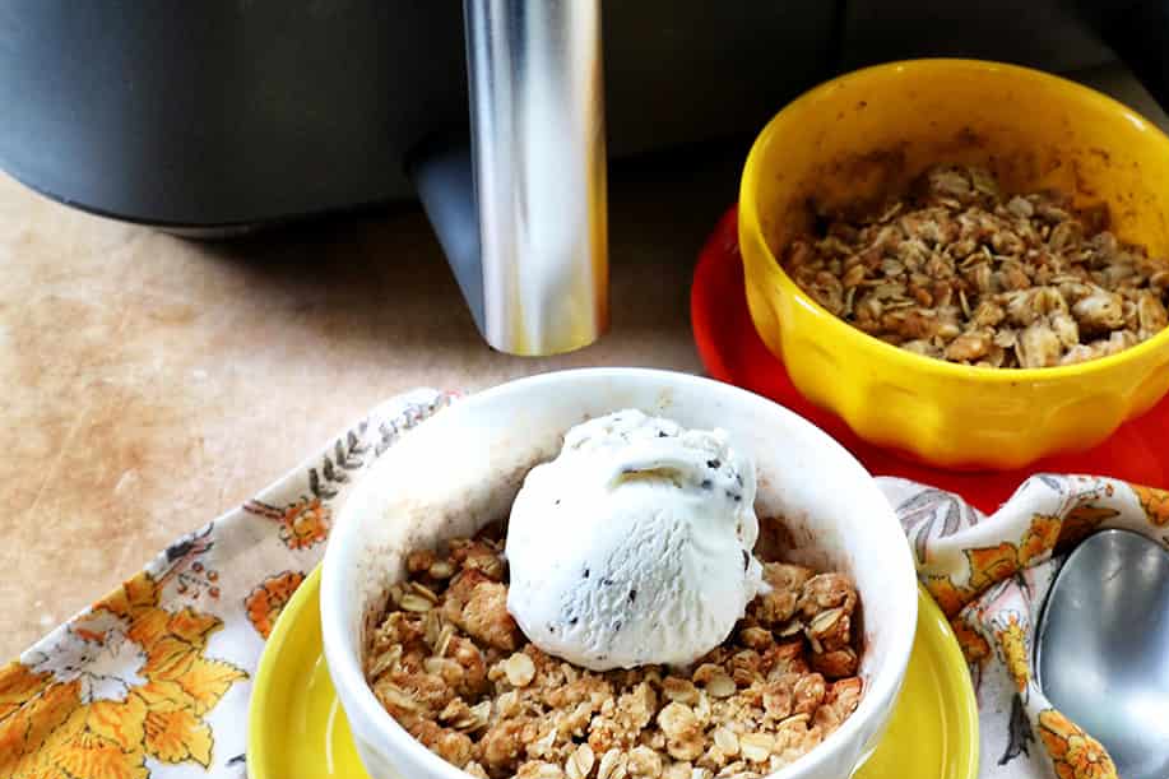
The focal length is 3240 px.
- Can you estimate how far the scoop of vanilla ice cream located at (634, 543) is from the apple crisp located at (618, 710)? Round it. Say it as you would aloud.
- Three centimetres
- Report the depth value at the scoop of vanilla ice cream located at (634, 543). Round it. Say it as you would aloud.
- Sixty-six centimetres
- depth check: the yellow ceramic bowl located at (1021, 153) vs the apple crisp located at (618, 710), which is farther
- The yellow ceramic bowl
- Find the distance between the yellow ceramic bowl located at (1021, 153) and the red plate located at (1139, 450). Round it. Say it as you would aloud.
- Eight centimetres
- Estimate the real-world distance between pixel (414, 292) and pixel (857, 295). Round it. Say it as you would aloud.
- Twelve centimetres
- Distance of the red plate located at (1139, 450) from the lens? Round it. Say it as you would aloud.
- Seventy-seven centimetres
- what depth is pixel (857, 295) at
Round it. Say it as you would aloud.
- Seventy-six centimetres
